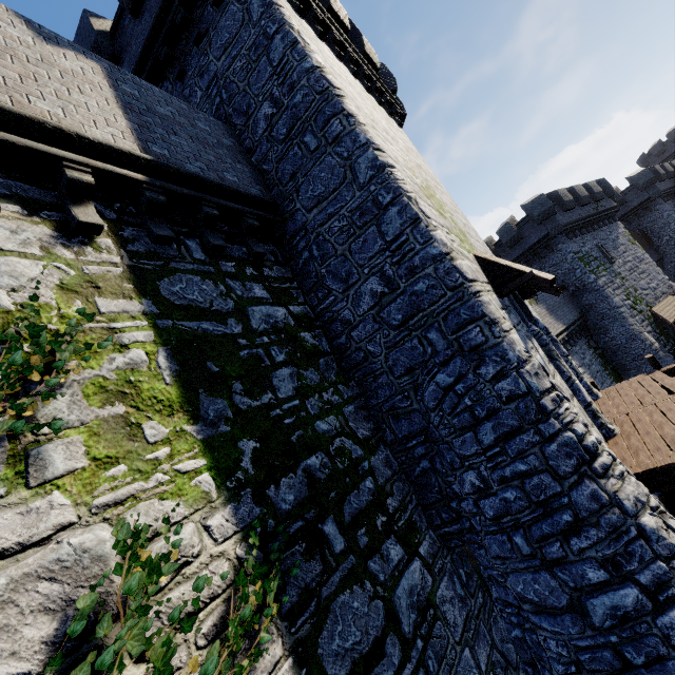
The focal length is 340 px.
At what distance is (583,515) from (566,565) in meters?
0.74

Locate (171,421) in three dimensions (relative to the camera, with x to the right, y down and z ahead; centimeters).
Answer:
(-193, 97, 392)

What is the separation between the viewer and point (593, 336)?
83.1 ft

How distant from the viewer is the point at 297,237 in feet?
24.9

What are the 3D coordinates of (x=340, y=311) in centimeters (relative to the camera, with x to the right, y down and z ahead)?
(6, -55, 713)

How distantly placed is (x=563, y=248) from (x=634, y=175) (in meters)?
19.3

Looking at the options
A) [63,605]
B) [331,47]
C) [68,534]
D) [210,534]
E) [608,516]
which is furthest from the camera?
[331,47]

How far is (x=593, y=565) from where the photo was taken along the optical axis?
4527mm

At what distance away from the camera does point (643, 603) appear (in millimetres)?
4258

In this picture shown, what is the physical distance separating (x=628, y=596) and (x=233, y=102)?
38.5ft

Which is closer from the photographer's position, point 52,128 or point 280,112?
point 52,128

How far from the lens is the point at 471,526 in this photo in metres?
5.83

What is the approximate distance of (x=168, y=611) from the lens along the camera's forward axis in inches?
118

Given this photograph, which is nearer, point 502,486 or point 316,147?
point 502,486

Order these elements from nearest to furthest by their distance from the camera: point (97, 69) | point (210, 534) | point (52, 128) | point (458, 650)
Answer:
point (210, 534) < point (52, 128) < point (458, 650) < point (97, 69)

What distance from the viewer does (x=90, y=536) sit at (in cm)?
290

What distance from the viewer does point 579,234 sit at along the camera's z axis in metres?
26.4

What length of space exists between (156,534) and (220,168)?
6.49m

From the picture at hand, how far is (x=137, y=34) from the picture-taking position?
9.46 meters

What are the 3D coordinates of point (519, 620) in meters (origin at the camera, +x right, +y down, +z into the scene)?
(2.84, 4.42, 5.27)

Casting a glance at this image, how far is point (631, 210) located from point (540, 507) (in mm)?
45467

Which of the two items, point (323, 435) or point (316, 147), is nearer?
point (323, 435)

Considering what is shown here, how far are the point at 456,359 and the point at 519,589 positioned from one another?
357cm
